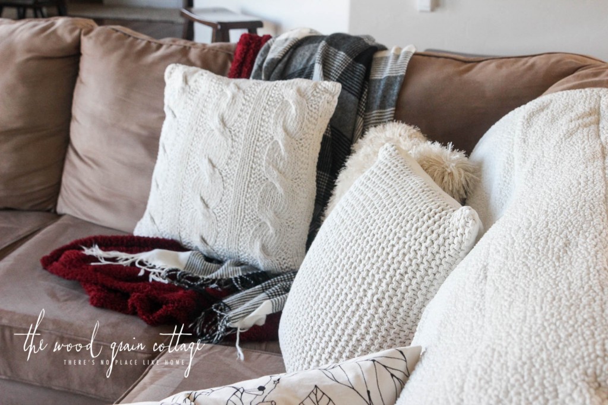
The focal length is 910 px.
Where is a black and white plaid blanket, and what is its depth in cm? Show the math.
Location: (342, 131)
Edges: (194, 328), (371, 39)
Size in the image = √((371 - 194)² + (328 - 39)²) = 339 px
True size ≈ 83.1 cm
Distance from the camera = focal length · true size / size in the image = 910 · 83.1 / 339 = 223.1 cm
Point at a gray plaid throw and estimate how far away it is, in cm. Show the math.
Location: (355, 98)
Edges: (311, 242), (333, 34)
Size in the image = √((333 - 311)² + (242 - 34)²) = 209 px
True size ≈ 51.9 cm
Distance from the camera = focal length · true size / size in the image = 910 · 51.9 / 209 = 226.0 cm
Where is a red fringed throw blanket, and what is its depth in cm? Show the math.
Location: (153, 293)
Edges: (51, 252), (277, 334)
Size in the image = √((277 - 51)² + (334 - 252)²) = 240 px
True size ≈ 55.4 cm
Distance from the camera = focal length · true size / size in the image = 910 · 55.4 / 240 = 210.1 cm
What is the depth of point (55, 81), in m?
2.552
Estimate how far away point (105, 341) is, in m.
2.012
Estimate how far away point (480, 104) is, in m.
2.157
